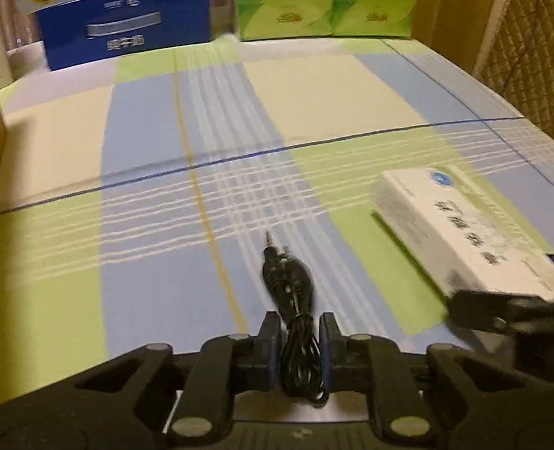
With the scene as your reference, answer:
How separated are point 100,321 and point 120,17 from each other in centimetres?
38.9

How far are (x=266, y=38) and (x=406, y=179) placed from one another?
0.342 meters

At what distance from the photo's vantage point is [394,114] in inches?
13.16

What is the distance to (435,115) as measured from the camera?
34.2cm

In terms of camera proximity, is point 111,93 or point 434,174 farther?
point 111,93

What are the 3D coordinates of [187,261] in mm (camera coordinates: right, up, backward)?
(-51, -21, -208)

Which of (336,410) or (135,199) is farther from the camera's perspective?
(135,199)

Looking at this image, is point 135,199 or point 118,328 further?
point 135,199

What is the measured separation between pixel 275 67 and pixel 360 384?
0.373 meters

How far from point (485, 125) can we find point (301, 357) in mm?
329

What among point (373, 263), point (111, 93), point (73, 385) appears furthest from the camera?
point (111, 93)

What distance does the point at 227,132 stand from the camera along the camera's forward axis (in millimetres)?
300

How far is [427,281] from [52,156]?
30.3cm

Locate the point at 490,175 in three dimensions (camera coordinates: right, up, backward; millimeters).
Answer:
(181, 44, -279)

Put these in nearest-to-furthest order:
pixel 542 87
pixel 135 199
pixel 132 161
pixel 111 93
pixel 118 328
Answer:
pixel 118 328 < pixel 135 199 < pixel 132 161 < pixel 111 93 < pixel 542 87

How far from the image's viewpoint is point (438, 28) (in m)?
0.774

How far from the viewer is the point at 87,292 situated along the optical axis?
7.44 inches

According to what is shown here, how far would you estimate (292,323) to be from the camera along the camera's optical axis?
154 millimetres

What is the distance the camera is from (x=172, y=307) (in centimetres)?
18.7

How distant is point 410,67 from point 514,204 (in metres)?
0.253

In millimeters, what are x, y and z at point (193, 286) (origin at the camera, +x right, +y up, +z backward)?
(-46, -33, -196)

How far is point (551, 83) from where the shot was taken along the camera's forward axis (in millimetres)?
622

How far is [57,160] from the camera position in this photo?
0.890ft
